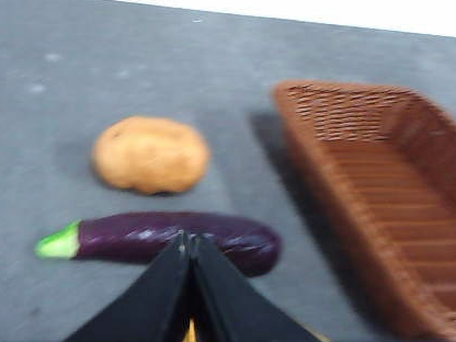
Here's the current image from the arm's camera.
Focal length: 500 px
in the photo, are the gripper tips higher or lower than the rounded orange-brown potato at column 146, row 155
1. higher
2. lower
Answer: 2.
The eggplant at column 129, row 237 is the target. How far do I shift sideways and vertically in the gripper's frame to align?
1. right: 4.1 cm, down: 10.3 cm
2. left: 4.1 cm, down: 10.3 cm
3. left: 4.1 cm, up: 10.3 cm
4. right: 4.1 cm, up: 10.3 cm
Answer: 2.
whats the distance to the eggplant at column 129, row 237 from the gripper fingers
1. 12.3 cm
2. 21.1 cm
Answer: 2.
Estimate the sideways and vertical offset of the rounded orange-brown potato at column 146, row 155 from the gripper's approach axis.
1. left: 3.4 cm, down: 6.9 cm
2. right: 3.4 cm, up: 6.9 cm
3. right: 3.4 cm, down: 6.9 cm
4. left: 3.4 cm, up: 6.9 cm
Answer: 1.
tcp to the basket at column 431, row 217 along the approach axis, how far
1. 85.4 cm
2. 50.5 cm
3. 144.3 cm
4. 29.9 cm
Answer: 4.
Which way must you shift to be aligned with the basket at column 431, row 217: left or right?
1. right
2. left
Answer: 1.
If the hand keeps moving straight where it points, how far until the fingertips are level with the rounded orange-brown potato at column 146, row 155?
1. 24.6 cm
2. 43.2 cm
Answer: 1.
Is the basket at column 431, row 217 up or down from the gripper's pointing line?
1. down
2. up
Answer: 1.
